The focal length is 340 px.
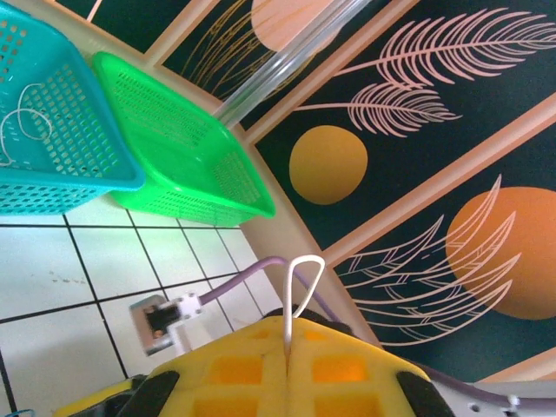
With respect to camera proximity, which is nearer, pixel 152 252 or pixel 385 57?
pixel 152 252

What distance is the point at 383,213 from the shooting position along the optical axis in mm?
703

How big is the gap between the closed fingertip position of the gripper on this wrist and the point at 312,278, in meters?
0.682

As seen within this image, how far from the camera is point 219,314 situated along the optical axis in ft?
1.738

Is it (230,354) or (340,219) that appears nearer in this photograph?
(230,354)

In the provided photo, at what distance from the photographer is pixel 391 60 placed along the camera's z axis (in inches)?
28.03

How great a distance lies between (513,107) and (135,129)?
0.684m

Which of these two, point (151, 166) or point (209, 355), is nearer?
point (209, 355)

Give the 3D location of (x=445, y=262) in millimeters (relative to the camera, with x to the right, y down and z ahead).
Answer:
(320, 99, 648)

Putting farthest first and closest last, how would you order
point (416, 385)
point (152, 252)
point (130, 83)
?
point (130, 83) → point (152, 252) → point (416, 385)

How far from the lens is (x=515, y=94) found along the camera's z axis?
2.011 feet

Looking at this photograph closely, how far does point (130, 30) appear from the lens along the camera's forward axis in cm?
56.2

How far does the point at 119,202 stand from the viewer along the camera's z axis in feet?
1.547

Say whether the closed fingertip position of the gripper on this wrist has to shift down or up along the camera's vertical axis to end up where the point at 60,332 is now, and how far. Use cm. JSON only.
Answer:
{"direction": "down", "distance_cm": 8.3}

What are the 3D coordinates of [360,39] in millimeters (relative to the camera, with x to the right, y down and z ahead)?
(184, -371, 742)

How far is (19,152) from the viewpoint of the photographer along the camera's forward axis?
407 millimetres

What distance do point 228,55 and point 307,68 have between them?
18.8cm

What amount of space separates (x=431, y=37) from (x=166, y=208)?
0.608m

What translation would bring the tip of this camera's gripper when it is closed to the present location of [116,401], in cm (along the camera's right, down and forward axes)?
(-10.3, 8.7, 12.2)

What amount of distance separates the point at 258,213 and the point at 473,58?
1.647ft

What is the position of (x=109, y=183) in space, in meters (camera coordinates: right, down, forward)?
(-0.168, -0.027, 0.344)

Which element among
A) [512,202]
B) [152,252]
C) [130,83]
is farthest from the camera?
[512,202]

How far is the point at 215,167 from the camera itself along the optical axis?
782 mm

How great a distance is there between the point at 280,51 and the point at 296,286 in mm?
533

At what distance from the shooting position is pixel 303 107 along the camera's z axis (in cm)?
79.2

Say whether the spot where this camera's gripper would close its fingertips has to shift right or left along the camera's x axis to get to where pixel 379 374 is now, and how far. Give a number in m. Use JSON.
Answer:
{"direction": "right", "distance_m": 0.018}

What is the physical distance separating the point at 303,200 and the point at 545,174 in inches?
17.65
